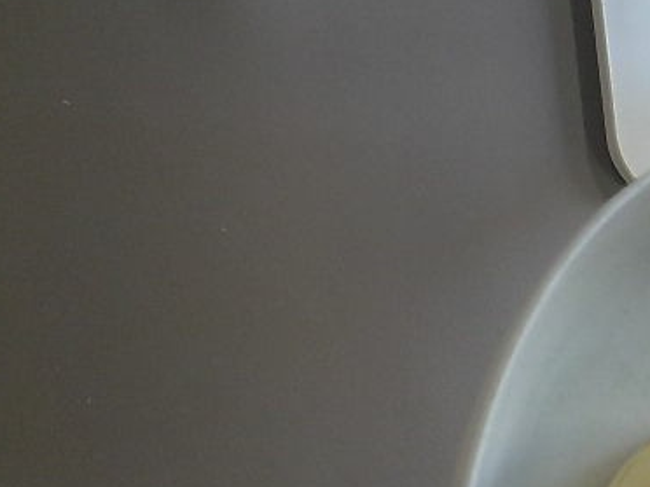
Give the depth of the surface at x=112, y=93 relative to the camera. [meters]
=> Approx. 0.335 meters
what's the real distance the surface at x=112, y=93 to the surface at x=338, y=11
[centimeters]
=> Approx. 11.2 centimeters
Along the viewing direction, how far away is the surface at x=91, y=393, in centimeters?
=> Approx. 31.2 centimeters
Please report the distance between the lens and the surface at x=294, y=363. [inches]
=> Approx. 13.6 inches
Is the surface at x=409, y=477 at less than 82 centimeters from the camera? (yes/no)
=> Yes
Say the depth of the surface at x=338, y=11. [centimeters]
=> Approx. 38.2 centimeters
